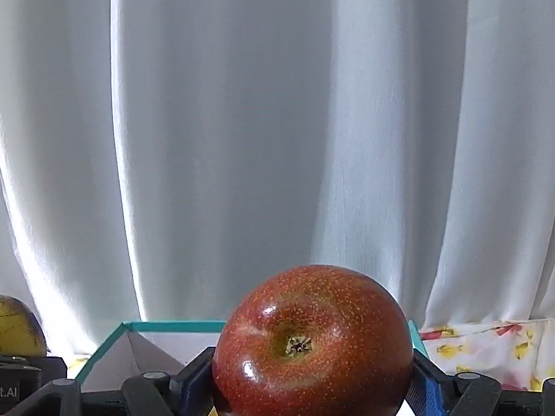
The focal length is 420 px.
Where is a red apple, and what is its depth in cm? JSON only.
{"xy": [311, 366], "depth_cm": 10.0}
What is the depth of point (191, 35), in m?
0.334
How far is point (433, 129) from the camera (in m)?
0.391
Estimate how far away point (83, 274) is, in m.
0.438
